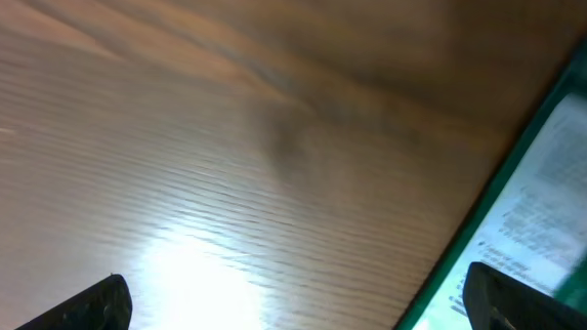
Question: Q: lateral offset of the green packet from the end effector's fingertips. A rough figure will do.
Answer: 0.13 m to the right

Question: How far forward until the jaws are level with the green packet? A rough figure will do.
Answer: 0.07 m

